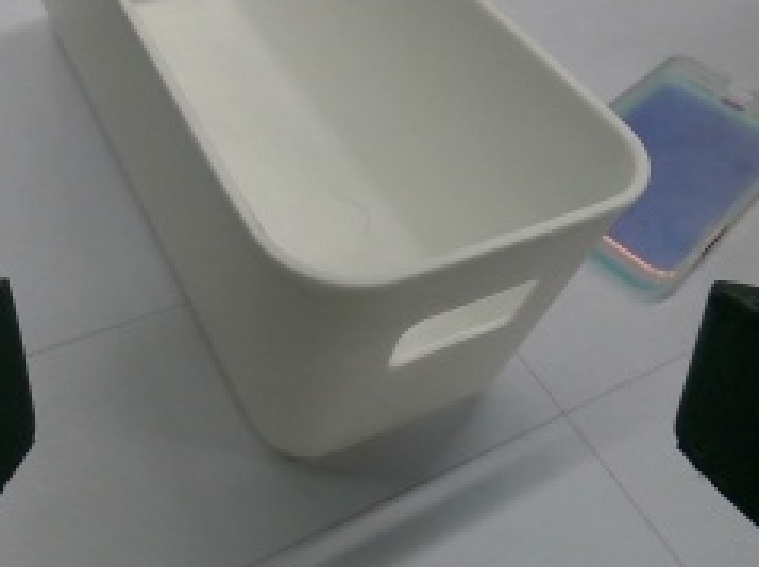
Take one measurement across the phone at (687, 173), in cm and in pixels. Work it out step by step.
Real span ≈ 7.6 cm
Endpoints: (614, 107), (734, 216)
Span in pixels = √((734 − 614)² + (216 − 107)²) = 162 px
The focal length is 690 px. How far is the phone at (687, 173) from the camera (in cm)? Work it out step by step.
Depth = focal length × real span ÷ span in pixels = 690 × 7.6 ÷ 162 = 32.4 cm
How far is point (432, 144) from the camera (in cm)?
23.2
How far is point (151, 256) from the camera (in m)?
0.253
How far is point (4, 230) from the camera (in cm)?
25.3
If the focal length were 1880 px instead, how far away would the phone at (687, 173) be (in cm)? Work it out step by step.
Depth = focal length × real span ÷ span in pixels = 1880 × 7.6 ÷ 162 = 88.2 cm
